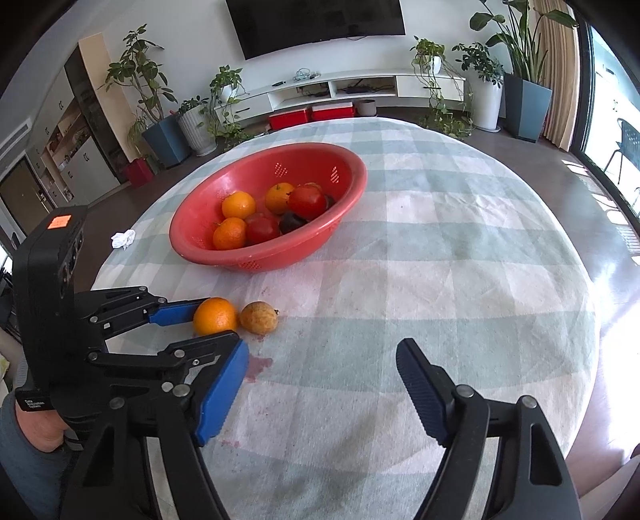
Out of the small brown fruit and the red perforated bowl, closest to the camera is the small brown fruit.
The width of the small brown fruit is 0.028 m.
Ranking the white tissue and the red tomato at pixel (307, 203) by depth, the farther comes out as the white tissue.
